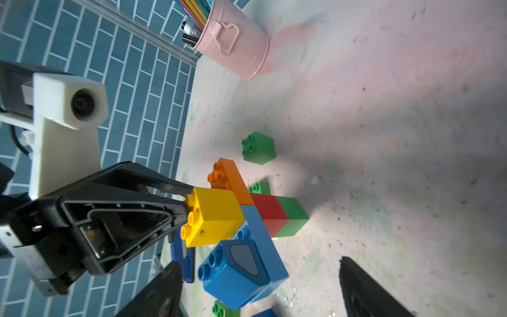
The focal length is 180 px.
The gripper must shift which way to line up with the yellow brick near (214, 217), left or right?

Left.

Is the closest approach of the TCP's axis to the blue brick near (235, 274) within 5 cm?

Yes.

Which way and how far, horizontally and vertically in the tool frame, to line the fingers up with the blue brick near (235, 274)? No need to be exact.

1 cm left and 2 cm down.

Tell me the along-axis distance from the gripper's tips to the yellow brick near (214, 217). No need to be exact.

4 cm.

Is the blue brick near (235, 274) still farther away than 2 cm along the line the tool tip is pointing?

No.

